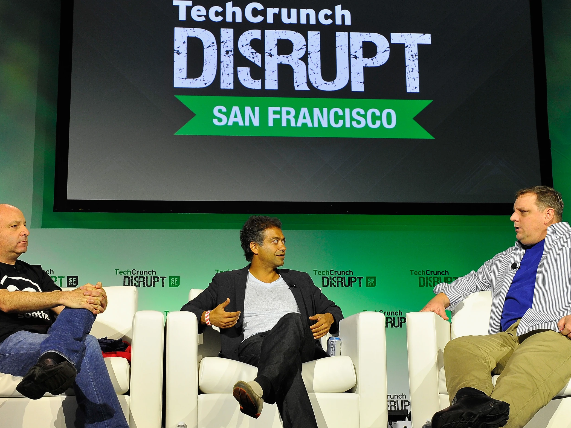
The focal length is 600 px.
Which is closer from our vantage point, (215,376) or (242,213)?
(215,376)

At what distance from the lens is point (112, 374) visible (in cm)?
242

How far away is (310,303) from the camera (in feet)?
10.0

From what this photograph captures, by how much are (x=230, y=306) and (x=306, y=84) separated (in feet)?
5.47

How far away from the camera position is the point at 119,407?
2.24 meters

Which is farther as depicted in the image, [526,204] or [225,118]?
[225,118]

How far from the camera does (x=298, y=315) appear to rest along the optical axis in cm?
250

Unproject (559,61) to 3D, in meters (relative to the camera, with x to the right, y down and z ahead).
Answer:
(1.96, -1.09, 4.30)

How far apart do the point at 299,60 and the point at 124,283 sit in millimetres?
1834

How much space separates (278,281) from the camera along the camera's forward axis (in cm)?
312

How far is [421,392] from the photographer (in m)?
2.52

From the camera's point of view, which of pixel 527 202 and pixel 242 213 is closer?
pixel 527 202

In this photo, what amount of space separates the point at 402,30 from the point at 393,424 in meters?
2.52

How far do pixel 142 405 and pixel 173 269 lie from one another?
1517 millimetres

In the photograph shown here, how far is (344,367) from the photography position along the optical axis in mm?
2537

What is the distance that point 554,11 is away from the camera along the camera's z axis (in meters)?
4.36

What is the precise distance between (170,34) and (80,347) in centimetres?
232

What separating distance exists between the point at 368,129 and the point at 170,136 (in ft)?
4.18

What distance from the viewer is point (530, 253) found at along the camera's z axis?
9.33 ft

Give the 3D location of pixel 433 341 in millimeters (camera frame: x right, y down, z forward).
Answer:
(630, 543, 2553)

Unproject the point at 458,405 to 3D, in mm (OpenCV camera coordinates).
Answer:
(566, 627, 1967)
